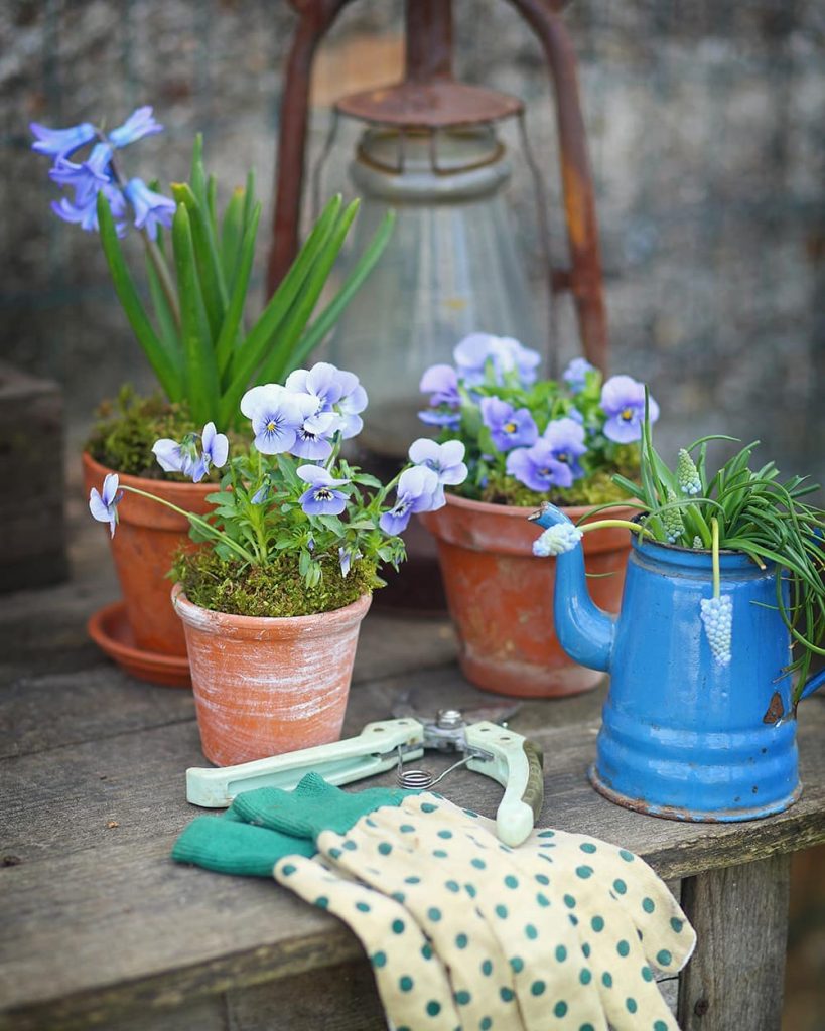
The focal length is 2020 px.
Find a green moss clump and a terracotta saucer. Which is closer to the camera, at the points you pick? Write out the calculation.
Green moss clump: at (269, 585), depth ≈ 99.8 cm
Terracotta saucer: at (132, 655), depth ≈ 113.2 cm
Compare the depths: 99.8 < 113.2
Closer to the camera: green moss clump
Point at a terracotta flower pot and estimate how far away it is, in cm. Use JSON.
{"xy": [516, 596], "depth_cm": 110.5}
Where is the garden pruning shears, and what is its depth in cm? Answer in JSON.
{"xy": [394, 753], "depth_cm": 104.4}
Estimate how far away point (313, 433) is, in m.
0.968
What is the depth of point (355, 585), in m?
1.016
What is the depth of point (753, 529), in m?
0.977
